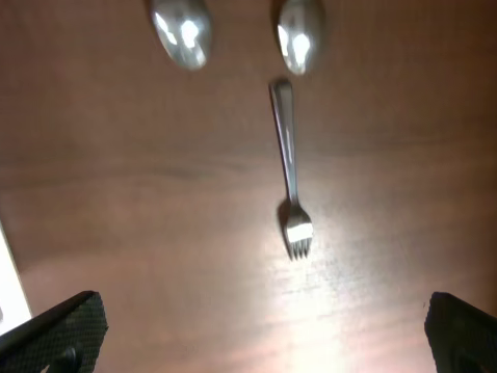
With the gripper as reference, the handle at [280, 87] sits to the right.
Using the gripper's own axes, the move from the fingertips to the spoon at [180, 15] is 6.5 cm left, 8.3 cm up and 22.1 cm forward.
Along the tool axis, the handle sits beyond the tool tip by 23.6 cm.
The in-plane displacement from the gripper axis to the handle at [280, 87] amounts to 1.4 cm right and 2.5 cm up.
